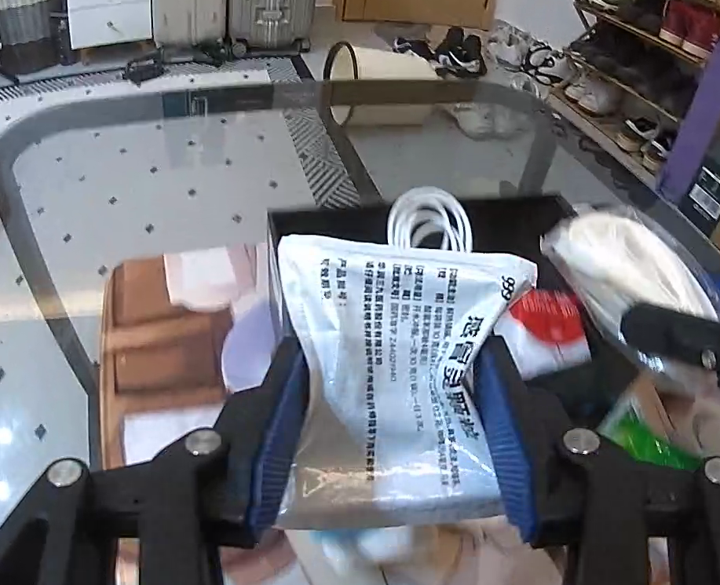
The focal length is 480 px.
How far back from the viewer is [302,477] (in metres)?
0.110

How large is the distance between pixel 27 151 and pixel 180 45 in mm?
1515

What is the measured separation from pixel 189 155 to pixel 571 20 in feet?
6.993

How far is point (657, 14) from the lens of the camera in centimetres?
119.9

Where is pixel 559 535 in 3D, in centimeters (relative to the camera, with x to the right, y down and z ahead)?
(3.2, 4.2, 6.9)

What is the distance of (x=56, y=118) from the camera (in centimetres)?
42.8

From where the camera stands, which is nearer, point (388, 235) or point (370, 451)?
point (370, 451)

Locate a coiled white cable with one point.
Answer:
[429, 221]

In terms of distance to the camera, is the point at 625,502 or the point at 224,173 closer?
the point at 625,502

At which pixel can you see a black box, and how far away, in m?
[335, 221], 0.239 m

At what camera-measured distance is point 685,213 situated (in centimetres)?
124.5

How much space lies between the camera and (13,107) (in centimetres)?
130.0

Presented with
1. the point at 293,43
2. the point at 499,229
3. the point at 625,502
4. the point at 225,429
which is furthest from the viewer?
the point at 293,43

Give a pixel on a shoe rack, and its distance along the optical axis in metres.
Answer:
[657,16], 1.198 metres

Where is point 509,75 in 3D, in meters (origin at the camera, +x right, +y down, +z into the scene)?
(0.635, -0.916, 1.836)

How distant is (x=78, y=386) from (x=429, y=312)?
0.208m

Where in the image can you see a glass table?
(100,111)

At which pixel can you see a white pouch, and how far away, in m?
[398,300], 0.120 m

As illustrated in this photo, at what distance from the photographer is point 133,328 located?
10.23 inches

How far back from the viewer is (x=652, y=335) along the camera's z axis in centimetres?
15.2

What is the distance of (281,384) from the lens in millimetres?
102

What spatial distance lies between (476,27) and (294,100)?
238.0 cm
